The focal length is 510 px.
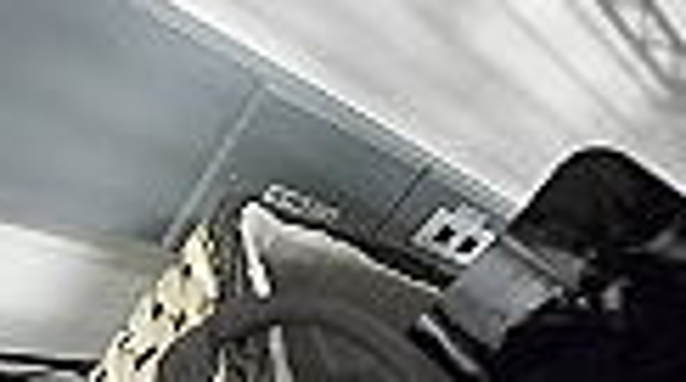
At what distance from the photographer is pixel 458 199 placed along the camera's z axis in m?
0.359

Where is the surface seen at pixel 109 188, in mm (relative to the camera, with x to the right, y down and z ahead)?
(-124, -1, 268)

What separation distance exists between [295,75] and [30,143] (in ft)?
0.479

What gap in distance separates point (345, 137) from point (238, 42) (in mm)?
79

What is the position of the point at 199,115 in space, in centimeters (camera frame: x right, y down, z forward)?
(-7.3, -3.9, 26.2)

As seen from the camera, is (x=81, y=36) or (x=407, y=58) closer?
(x=81, y=36)

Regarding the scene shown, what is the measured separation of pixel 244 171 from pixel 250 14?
0.085 meters

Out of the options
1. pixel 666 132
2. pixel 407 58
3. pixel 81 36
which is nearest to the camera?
pixel 81 36

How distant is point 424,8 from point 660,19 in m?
0.203

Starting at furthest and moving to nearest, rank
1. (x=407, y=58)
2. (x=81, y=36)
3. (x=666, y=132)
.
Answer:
(x=666, y=132), (x=407, y=58), (x=81, y=36)

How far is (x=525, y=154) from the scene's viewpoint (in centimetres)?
42.6

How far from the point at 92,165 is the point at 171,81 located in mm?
61

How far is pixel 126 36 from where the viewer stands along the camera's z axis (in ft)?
0.757

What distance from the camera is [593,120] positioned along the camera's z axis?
0.429 metres

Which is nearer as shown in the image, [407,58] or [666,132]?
[407,58]

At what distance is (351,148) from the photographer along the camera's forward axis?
30.4 cm

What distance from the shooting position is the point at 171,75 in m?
0.247

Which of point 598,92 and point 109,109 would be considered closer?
point 109,109

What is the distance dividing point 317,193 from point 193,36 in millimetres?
117

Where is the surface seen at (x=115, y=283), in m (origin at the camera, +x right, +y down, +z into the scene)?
(-0.163, 0.067, 0.356)

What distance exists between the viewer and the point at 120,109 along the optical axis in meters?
0.248

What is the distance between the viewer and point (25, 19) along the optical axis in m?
0.215

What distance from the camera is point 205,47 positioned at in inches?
9.65
